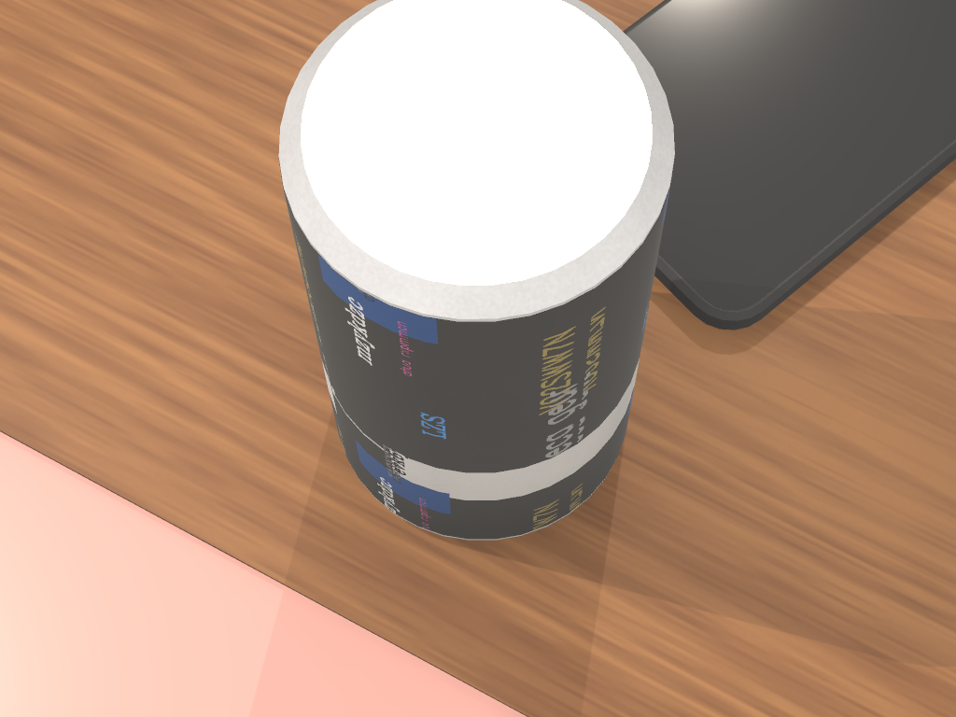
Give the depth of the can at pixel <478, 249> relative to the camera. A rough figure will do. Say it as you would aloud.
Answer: twenty-eight centimetres
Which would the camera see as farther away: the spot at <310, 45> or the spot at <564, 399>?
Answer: the spot at <310, 45>
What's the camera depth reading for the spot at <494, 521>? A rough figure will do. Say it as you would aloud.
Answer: thirty-eight centimetres
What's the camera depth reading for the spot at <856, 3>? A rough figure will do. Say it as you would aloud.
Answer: forty-four centimetres
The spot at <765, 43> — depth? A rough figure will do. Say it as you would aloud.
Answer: forty-three centimetres
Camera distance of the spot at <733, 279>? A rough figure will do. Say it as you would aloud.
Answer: forty-one centimetres
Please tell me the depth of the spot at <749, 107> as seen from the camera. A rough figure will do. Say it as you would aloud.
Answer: forty-three centimetres
